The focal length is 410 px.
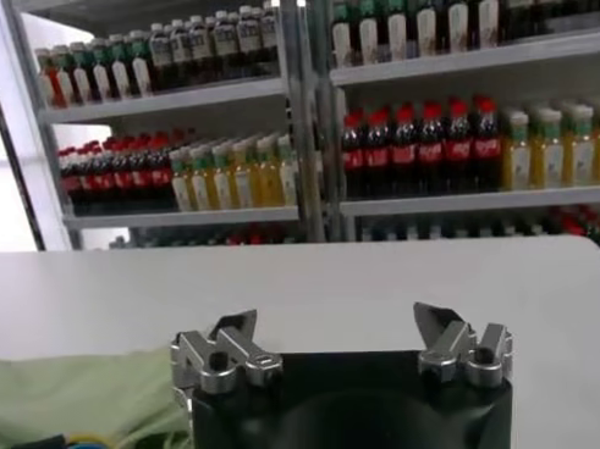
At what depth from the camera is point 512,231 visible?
112.7 centimetres

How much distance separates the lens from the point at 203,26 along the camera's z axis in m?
1.18

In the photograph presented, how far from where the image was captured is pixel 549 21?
920 millimetres

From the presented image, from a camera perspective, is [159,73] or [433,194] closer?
[433,194]

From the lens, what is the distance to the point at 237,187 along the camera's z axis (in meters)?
1.24

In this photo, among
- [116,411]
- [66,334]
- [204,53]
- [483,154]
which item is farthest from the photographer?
[204,53]

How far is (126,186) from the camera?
1.36 metres

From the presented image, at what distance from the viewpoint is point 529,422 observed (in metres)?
0.26

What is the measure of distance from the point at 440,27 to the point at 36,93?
2.05 m

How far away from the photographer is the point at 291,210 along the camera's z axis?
117.9cm

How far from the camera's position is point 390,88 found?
1307 mm

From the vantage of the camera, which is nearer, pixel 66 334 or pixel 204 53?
pixel 66 334

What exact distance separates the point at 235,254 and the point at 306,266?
0.14 metres

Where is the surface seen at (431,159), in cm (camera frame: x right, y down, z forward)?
(35.1, -17.3, 105.5)

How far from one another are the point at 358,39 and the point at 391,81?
0.26 meters

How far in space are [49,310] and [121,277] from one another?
0.10 metres

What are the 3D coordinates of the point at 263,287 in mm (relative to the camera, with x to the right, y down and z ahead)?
(-46, 80, 518)

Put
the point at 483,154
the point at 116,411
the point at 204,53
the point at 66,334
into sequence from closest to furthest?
the point at 116,411, the point at 66,334, the point at 483,154, the point at 204,53

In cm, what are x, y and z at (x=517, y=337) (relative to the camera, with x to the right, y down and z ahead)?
(19.3, 10.0, 34.3)

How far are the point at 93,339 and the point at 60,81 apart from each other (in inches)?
48.10

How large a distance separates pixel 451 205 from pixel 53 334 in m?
0.91

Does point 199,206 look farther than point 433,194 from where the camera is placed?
Yes

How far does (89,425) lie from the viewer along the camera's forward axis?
0.32 meters
